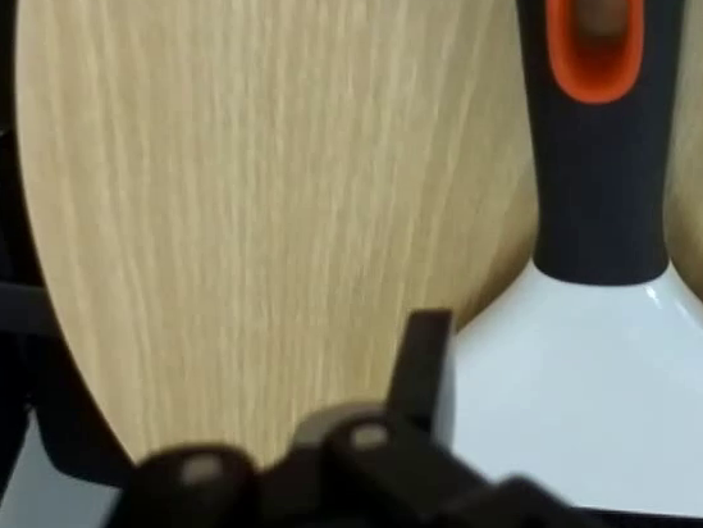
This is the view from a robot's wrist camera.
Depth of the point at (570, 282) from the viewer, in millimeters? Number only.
254
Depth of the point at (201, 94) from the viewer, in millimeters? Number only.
287
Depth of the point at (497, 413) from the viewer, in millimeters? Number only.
318
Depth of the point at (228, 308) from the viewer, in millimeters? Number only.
362
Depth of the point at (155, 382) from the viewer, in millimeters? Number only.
418
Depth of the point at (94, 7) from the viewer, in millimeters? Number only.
275
